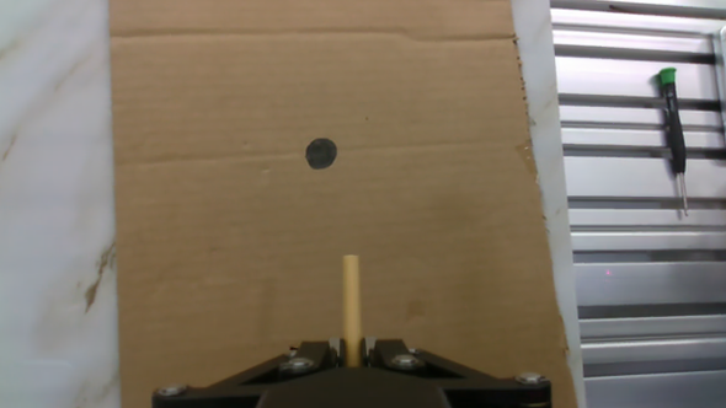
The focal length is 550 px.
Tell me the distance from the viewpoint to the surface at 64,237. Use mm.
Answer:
349
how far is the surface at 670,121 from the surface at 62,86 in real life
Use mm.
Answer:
441
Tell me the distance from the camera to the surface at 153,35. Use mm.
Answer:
373
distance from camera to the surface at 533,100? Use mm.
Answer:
417
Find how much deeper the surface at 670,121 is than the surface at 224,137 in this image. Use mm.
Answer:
65
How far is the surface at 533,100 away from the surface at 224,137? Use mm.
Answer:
228
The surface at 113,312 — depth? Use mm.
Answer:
346
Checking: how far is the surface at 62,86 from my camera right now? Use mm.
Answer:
363
